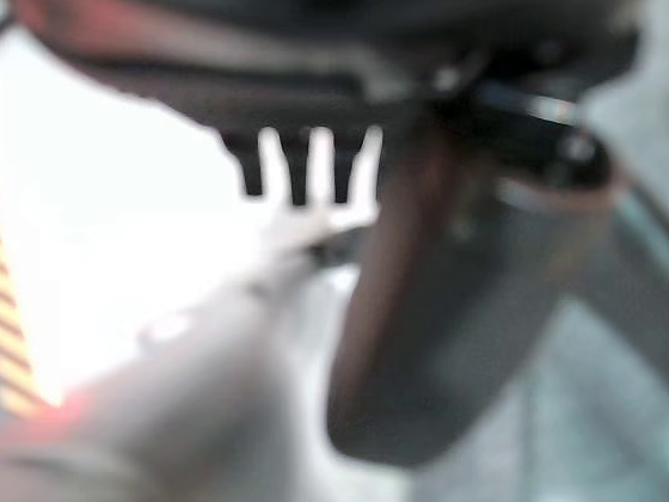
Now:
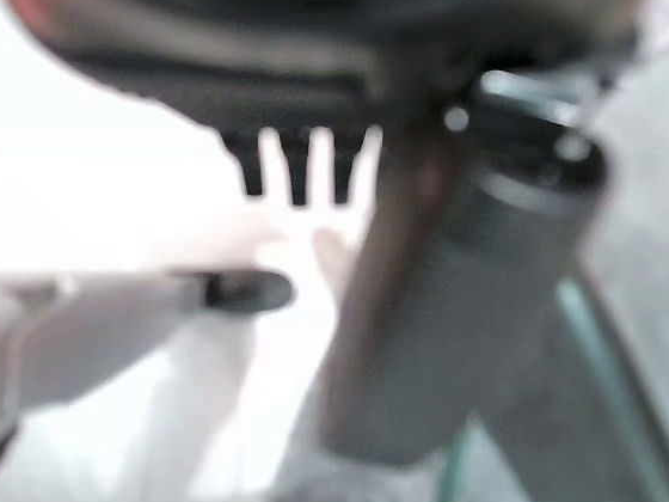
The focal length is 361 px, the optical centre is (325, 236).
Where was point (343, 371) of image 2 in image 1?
on the gripper
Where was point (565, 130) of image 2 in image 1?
on the gripper
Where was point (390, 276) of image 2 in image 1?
on the gripper
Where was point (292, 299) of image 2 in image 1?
hidden
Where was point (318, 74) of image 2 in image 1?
on the gripper
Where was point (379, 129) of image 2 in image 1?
on the gripper
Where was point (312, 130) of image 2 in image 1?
on the gripper
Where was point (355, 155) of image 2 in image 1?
on the gripper
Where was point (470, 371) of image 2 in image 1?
on the gripper
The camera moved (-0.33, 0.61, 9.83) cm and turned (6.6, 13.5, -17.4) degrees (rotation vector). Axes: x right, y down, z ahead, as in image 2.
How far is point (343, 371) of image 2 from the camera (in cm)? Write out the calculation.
In image 1: it moves with the camera, so can't triangulate
Depth: about 8.6 cm
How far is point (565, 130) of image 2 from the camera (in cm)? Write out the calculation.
In image 1: it moves with the camera, so can't triangulate
Depth: about 4.6 cm
